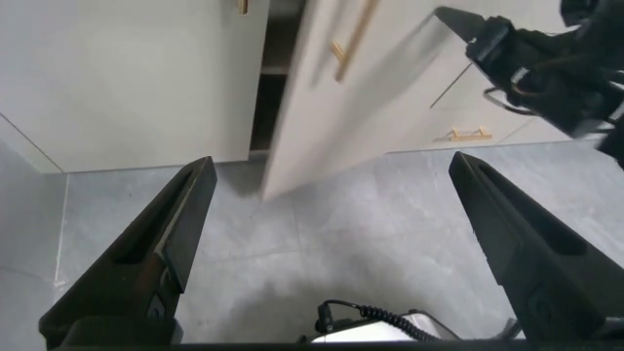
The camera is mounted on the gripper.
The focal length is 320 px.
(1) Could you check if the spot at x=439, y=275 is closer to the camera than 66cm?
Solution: No.
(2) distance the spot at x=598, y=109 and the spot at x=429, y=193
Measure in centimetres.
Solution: About 76.9cm.
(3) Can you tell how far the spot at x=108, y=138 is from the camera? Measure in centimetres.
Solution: About 57.9cm.
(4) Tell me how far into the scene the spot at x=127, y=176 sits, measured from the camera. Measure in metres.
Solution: About 0.791m.
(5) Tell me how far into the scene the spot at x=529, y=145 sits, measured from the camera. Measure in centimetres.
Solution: About 123.8cm.
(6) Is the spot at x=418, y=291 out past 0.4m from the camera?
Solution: Yes.
